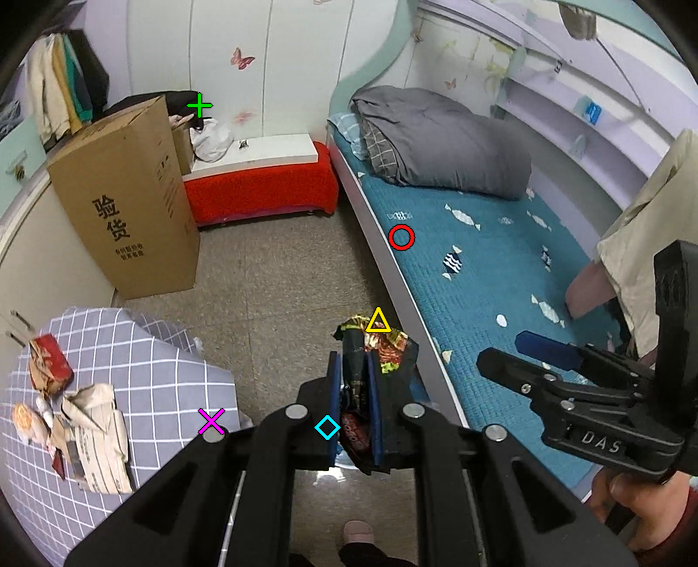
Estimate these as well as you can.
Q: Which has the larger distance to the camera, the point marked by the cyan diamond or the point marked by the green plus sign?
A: the point marked by the green plus sign
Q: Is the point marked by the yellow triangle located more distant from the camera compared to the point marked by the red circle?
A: yes
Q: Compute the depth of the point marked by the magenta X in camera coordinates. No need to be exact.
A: about 9 inches
